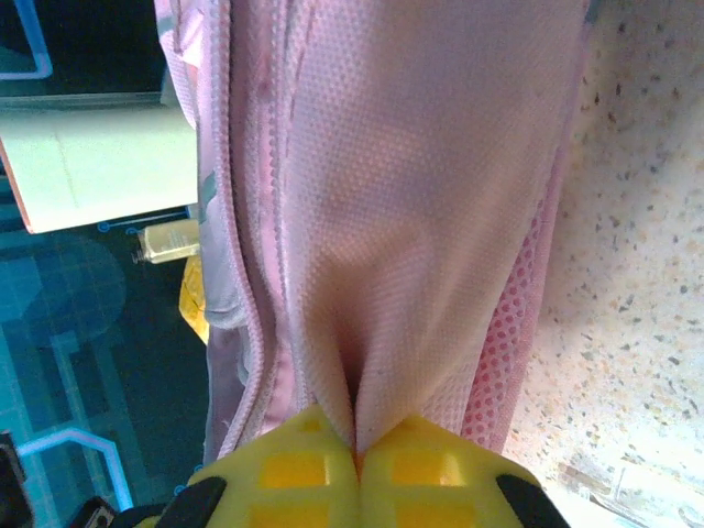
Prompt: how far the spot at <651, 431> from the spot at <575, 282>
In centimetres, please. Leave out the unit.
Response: 5.3

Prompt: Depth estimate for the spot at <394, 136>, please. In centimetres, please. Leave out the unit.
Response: 7.4

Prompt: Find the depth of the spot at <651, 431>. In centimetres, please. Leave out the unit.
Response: 13.9

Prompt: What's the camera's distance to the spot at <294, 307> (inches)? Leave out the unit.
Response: 3.0

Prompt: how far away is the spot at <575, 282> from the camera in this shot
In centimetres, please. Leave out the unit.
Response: 14.9

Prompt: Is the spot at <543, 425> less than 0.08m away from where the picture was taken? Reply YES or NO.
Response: NO

